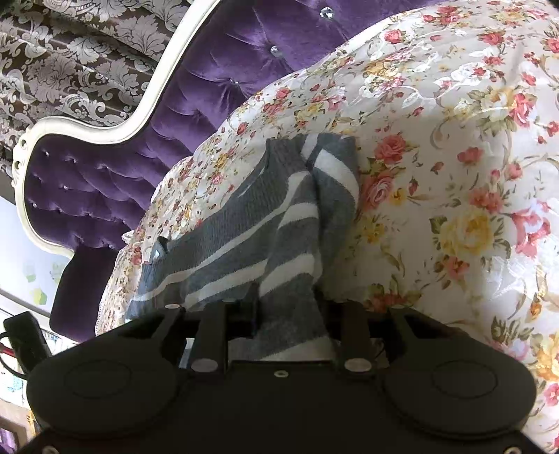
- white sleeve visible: 0.
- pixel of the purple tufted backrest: column 105, row 175
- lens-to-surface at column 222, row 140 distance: 40.4 centimetres.
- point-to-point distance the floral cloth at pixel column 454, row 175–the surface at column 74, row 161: 83.6 centimetres.
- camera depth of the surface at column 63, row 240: 65.9 centimetres.
